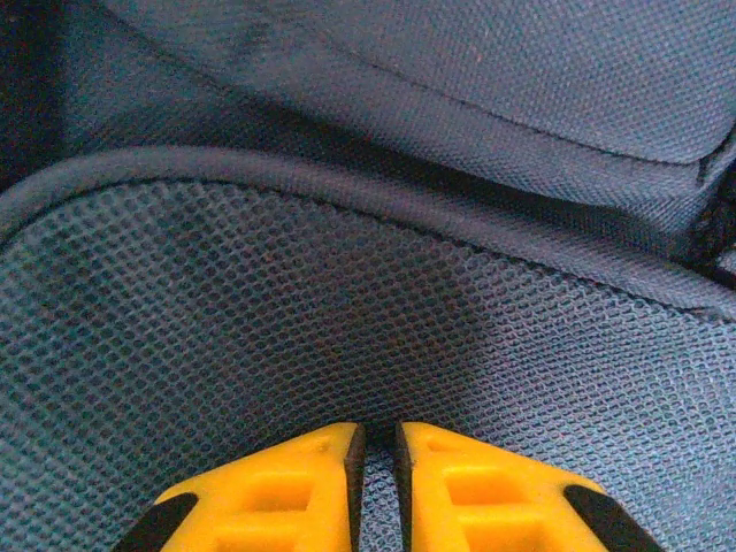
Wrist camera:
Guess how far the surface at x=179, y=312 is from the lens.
Seen from the camera, the surface at x=179, y=312 lies at a depth of 81 millimeters.
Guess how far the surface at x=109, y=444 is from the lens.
Seen from the camera, the surface at x=109, y=444 lies at a depth of 84 millimeters.
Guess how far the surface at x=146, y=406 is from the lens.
Seen from the camera, the surface at x=146, y=406 lies at a depth of 84 millimeters.
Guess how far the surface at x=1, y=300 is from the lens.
Seen from the camera, the surface at x=1, y=300 lies at a depth of 73 millimeters.
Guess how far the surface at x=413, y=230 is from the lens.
Seen from the camera, the surface at x=413, y=230 lies at a depth of 81 millimeters.
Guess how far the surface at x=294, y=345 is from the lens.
Seen from the camera, the surface at x=294, y=345 lies at a depth of 85 millimeters.
